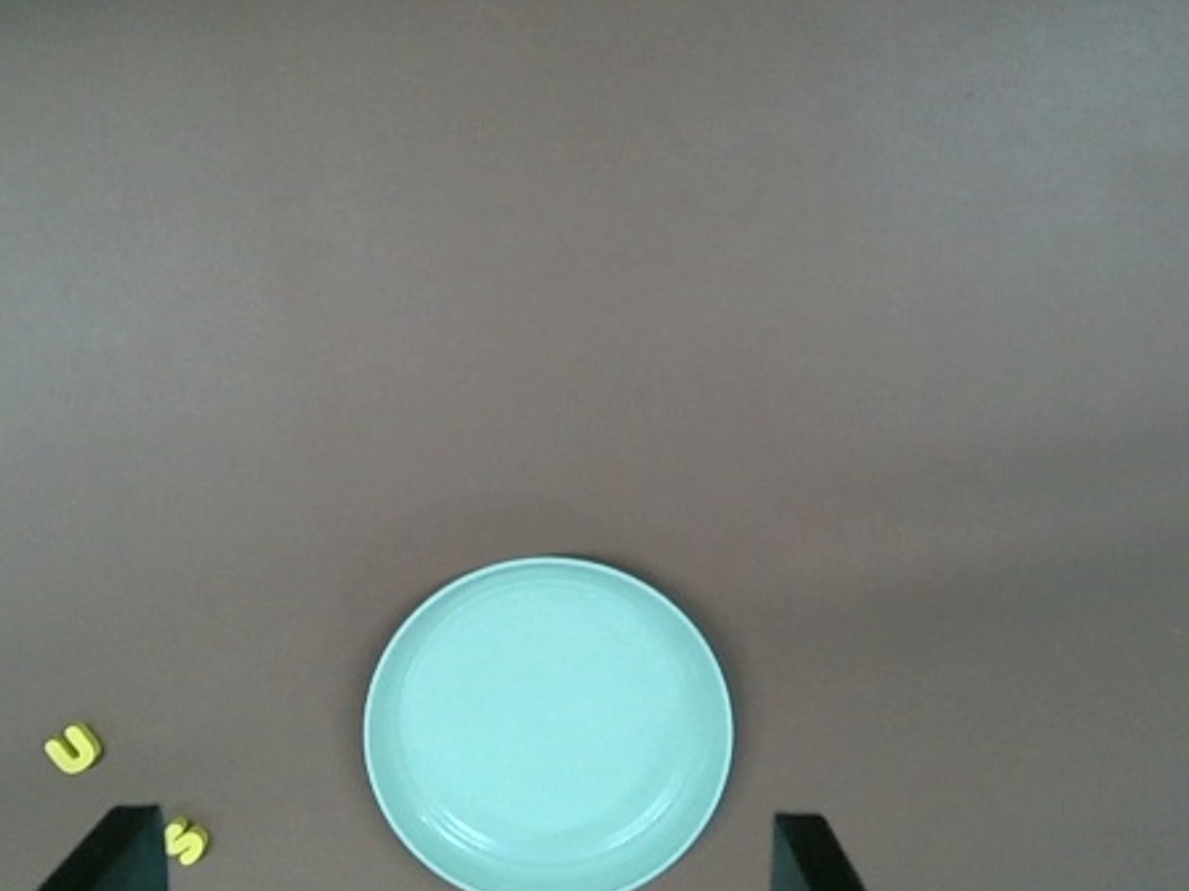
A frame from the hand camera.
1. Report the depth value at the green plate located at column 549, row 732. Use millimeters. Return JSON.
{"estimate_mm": 572}
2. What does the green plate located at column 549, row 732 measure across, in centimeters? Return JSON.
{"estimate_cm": 19.7}
